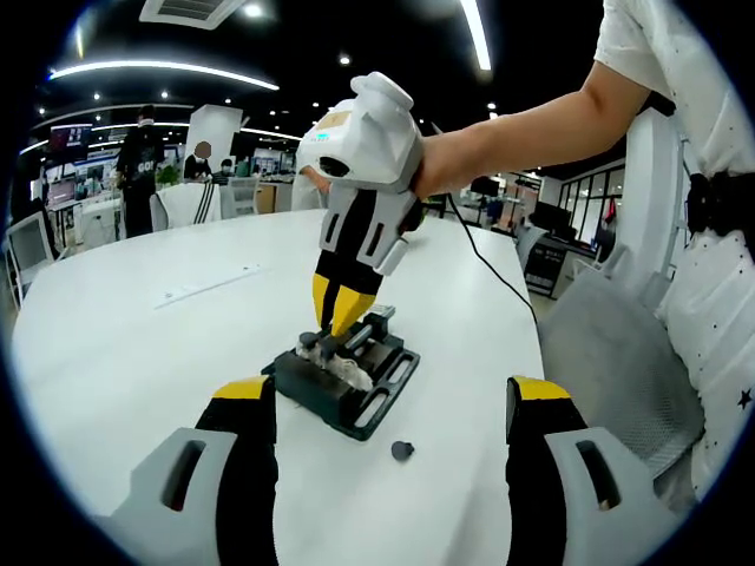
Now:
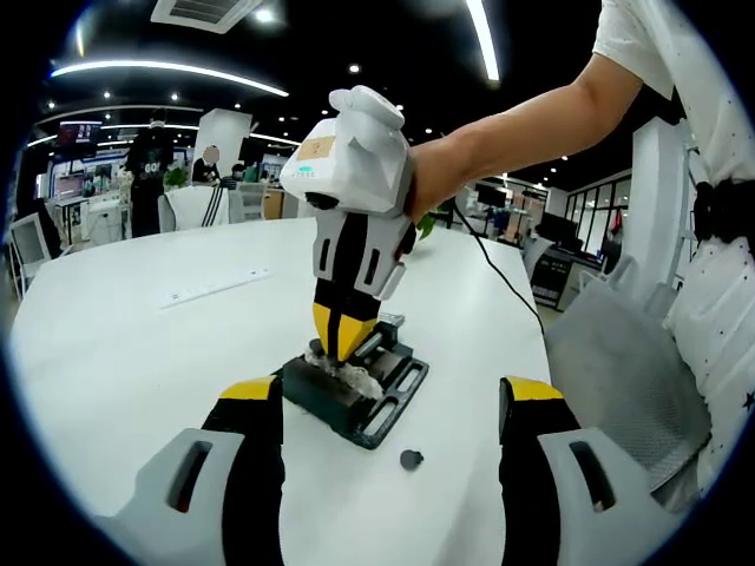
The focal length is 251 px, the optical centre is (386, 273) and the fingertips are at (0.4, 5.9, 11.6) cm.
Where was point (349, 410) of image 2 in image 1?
[340, 402]
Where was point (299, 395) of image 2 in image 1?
[290, 388]
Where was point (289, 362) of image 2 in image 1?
[280, 356]
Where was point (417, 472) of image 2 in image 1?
[409, 463]
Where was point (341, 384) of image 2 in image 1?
[331, 377]
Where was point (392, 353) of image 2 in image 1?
[382, 344]
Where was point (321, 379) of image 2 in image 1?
[312, 372]
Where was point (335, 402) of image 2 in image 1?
[326, 395]
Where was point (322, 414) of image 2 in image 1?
[314, 407]
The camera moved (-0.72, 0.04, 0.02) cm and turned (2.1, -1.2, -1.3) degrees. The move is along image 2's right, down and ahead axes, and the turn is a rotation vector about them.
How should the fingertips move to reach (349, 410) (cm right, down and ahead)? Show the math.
Match in image 1: (340, 402)
Lens distortion: too large to triangulate
Depth ~ 18.2 cm
Right of the camera ~ -3.0 cm
Down from the camera ~ 11.3 cm
Offset = (right, down, depth) - fingertips = (-3.0, 11.3, 18.2) - (0.4, 5.9, 11.6) = (-3.4, 5.4, 6.6) cm
Between the fingers? no
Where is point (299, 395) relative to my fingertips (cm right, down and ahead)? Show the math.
Match in image 1: (290, 388)
Lens distortion: too large to triangulate
Depth ~ 20.7 cm
Right of the camera ~ -8.3 cm
Down from the camera ~ 11.5 cm
Offset = (right, down, depth) - fingertips = (-8.3, 11.5, 20.7) - (0.4, 5.9, 11.6) = (-8.7, 5.6, 9.1) cm
Between the fingers? no
